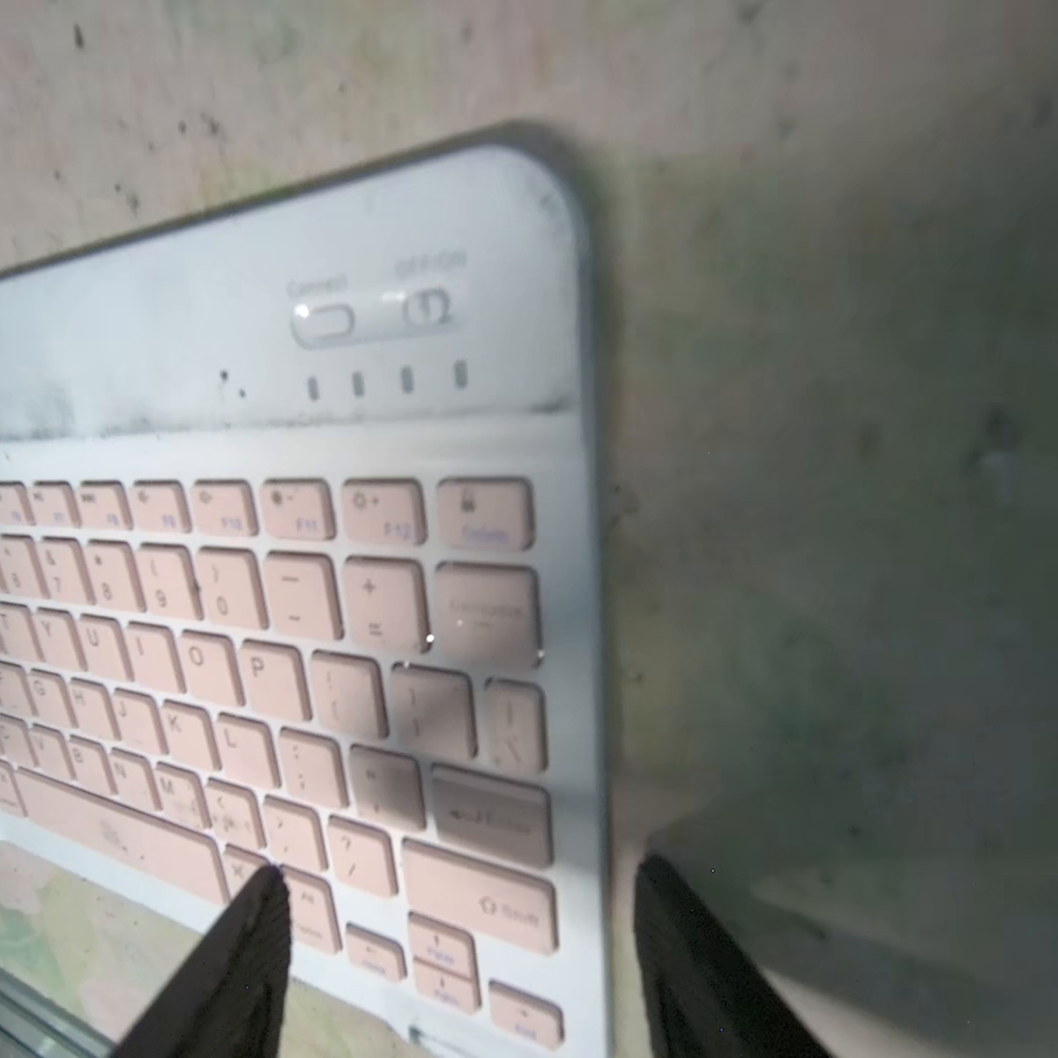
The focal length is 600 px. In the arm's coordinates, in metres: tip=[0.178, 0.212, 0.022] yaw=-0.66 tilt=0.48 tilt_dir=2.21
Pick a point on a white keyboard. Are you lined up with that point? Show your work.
White keyboard: pixel (195, 479)
Spot straight below the gripper: (480, 834)
Gap right in the picture ≈ -0.057 m
Gap up in the picture ≈ 0.054 m
Picture right, in the arm's axes = (cos(yaw), sin(yaw)) = (cos(-0.66), sin(-0.66)) = (0.790, -0.613)
Picture up, in the arm's axes = (-sin(yaw), cos(yaw)) = (0.613, 0.790)
Move = gap right × picture right + gap up × picture up = -0.057 × (0.790, -0.613) + 0.054 × (0.613, 0.790) = (-0.012, 0.078) m
New position = tip + move = (0.178, 0.212) + (-0.012, 0.078) = (0.166, 0.290) m
Length of the move = √((-0.012)² + 0.078²) = 0.079 m
Lined up (within 0.02 m)? 0.079 ≥ 0.02, so no
